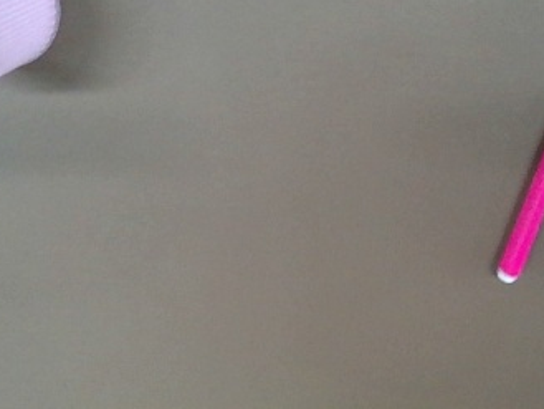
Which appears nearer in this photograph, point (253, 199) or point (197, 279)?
point (253, 199)

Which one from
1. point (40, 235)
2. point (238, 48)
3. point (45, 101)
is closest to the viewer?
point (238, 48)

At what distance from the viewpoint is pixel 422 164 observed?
409 millimetres

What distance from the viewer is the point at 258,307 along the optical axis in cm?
47.7

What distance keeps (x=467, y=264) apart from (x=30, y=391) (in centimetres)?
37.3

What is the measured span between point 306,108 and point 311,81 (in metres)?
0.02

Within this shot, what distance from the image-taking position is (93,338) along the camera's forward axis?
1.675 ft

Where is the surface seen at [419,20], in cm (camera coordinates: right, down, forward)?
(8.6, -10.6, 36.9)

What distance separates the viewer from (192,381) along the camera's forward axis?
20.43 inches

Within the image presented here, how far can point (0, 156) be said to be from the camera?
446mm

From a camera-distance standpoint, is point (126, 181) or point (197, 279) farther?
point (197, 279)

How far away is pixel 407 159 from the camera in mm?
410

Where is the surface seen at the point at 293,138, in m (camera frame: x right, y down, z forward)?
(0.014, -0.042, 0.413)

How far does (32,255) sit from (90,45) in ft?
0.55

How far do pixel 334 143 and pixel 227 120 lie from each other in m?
0.07

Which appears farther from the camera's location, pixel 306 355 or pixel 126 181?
pixel 306 355

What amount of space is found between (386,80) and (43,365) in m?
0.36

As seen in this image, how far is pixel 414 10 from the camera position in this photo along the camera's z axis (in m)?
0.37

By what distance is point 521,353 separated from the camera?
46.8 centimetres

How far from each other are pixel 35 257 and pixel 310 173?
214 millimetres

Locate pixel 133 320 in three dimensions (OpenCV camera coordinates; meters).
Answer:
(-0.105, 0.089, 0.497)

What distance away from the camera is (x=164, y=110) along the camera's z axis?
0.41 metres

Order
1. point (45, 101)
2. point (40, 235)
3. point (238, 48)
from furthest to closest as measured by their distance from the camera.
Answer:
point (40, 235) → point (45, 101) → point (238, 48)
